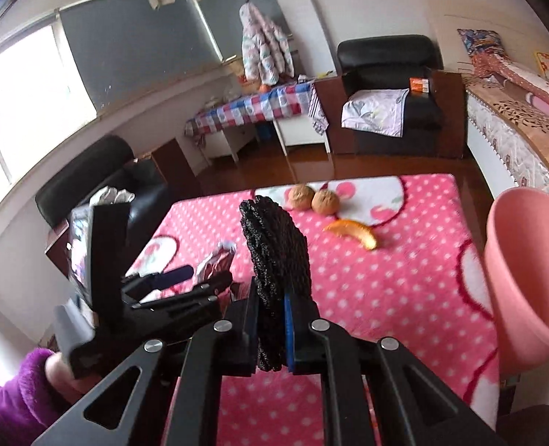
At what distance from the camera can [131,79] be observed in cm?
132.2

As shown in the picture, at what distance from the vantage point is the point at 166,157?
1.060 m

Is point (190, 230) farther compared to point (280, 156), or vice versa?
point (280, 156)

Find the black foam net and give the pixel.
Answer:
(276, 247)

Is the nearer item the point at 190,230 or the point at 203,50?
the point at 190,230

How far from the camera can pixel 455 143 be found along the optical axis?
0.956 m

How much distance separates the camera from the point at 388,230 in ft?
0.798

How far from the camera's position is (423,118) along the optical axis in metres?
0.964

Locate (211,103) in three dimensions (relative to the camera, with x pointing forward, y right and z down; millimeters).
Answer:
(1933, -614, -1174)

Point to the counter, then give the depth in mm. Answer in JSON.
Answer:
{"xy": [398, 276], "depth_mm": 197}

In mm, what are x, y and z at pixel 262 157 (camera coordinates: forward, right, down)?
(1891, -101, -560)

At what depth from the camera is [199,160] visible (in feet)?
6.889

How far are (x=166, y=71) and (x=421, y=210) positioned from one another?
7.442 feet

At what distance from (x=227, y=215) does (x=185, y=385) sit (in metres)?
0.336

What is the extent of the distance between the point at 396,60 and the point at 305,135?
95.7 centimetres

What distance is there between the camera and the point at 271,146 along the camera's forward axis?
2.034m

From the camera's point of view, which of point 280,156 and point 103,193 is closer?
point 103,193

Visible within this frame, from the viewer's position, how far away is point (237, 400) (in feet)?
0.493

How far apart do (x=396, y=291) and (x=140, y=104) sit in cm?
204.4
